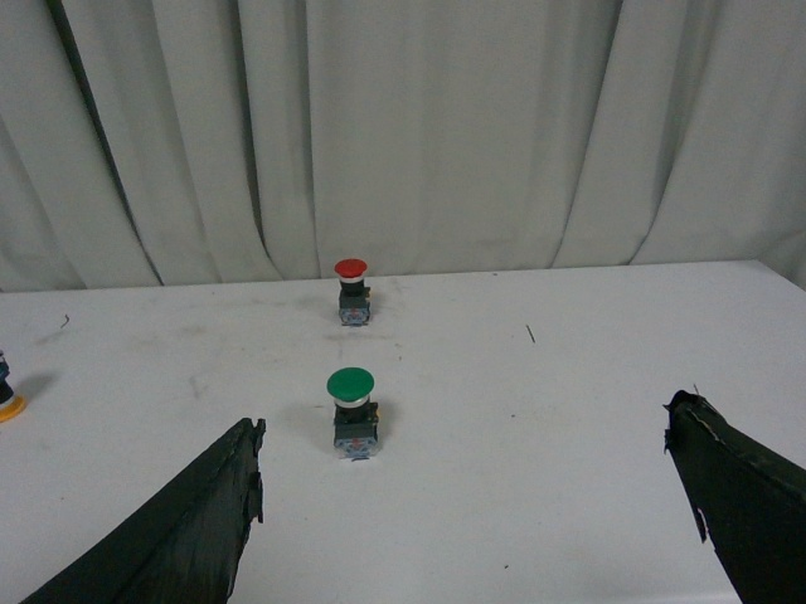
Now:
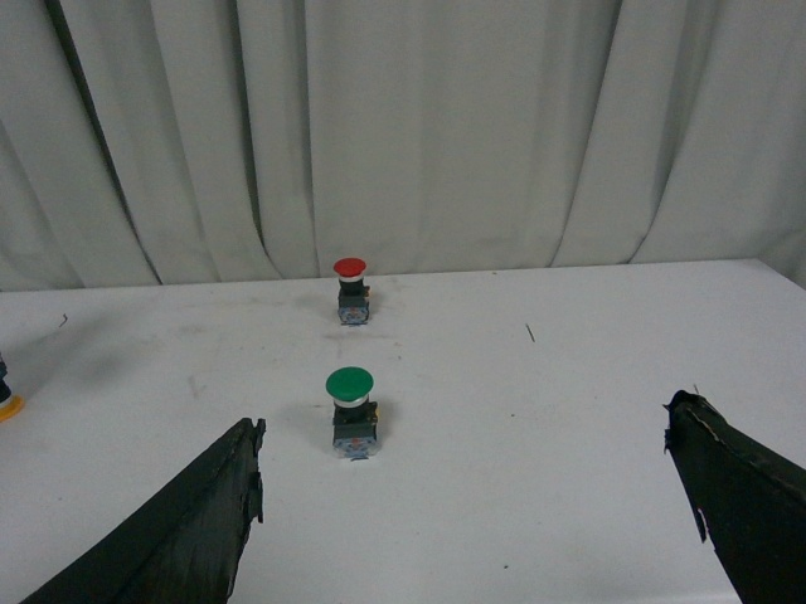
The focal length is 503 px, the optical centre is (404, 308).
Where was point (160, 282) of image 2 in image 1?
[162, 283]
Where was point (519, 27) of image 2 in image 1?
[519, 28]
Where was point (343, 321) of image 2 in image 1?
[343, 322]
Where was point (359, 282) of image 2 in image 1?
[360, 283]
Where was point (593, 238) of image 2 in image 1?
[594, 239]
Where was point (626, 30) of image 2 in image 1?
[626, 32]
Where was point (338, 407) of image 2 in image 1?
[339, 407]
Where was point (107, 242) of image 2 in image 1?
[109, 243]
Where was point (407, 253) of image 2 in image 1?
[408, 254]
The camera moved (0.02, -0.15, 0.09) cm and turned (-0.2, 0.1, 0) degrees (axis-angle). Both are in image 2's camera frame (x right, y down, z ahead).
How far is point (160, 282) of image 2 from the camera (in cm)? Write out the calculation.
Same point in image 1: (162, 283)
Lens distortion: small
Without the rotation = (162, 283) rotated by (0.2, -0.1, 0) degrees = (161, 281)
Disparity in x = 161 - 160 = 1 px, too small to triangulate
Depth: about 71.5 cm
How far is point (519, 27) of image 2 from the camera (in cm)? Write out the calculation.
Same point in image 1: (519, 28)
Lens distortion: small
Without the rotation = (519, 28) rotated by (0.2, -0.1, 0) degrees = (518, 26)
Disparity in x = 518 - 519 = -1 px, too small to triangulate
Depth: about 53.6 cm
